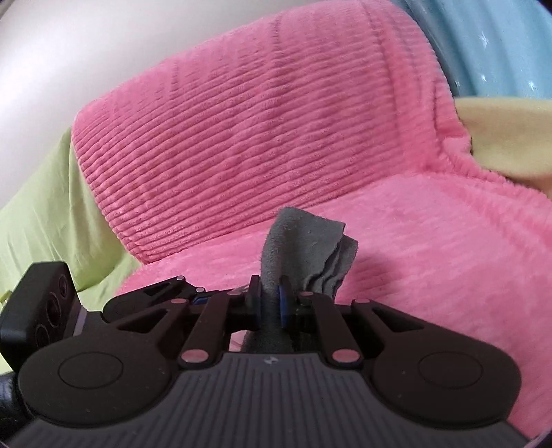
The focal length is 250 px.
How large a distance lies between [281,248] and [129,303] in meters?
0.13

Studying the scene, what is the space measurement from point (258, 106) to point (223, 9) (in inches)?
13.66

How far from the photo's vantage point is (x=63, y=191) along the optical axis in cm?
48.9

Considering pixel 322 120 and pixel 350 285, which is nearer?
pixel 350 285

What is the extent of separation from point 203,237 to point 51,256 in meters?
0.51

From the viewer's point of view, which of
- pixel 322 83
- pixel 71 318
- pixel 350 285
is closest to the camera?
pixel 71 318

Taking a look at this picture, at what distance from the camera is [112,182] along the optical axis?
449mm

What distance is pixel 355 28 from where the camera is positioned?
1.216 ft

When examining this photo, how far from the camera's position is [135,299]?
17.7cm

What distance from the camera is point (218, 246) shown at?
45.6 centimetres

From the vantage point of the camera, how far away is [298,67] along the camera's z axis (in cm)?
39.5

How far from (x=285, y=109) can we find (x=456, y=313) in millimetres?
387

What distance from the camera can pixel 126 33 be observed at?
48.2cm

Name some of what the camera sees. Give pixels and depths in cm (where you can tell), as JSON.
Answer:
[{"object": "green sheet", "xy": [45, 213]}, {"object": "grey cloth", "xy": [303, 248], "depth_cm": 16.4}]

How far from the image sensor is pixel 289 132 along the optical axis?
42.7 centimetres

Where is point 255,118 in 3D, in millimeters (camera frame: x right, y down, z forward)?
(-23, -170, 416)

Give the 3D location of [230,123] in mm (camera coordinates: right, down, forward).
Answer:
(-67, -164, 421)

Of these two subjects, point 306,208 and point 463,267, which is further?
point 306,208
